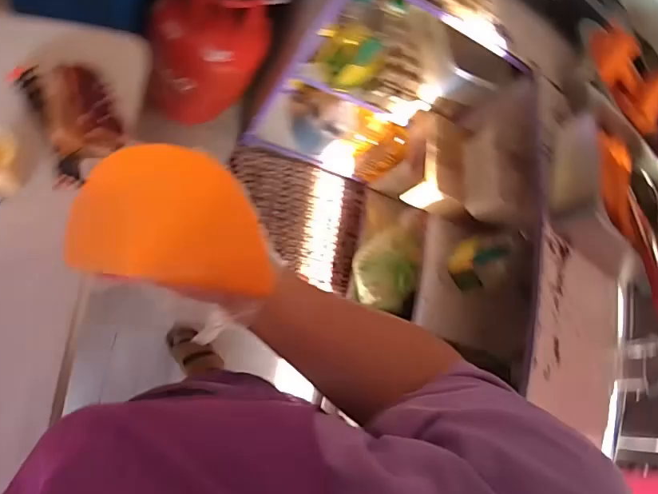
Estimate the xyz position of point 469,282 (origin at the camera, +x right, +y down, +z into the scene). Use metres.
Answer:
(0.310, 0.070, 1.038)

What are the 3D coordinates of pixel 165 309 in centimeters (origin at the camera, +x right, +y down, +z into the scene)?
(-42.3, 16.3, 121.8)

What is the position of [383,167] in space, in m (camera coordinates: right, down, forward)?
(0.172, -0.235, 1.469)

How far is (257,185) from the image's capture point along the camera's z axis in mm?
1458

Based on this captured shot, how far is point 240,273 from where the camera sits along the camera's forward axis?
0.356 meters

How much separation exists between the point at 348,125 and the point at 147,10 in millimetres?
605

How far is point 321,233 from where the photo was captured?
1.479 meters

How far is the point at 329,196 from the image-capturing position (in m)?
1.528

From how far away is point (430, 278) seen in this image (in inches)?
44.12

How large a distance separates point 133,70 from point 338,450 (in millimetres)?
583

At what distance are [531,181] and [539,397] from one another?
0.457m

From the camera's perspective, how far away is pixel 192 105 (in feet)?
4.008

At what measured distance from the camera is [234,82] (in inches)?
45.77

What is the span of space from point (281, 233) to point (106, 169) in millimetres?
1091

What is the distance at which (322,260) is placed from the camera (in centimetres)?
146.8

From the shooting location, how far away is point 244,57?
108.9 centimetres
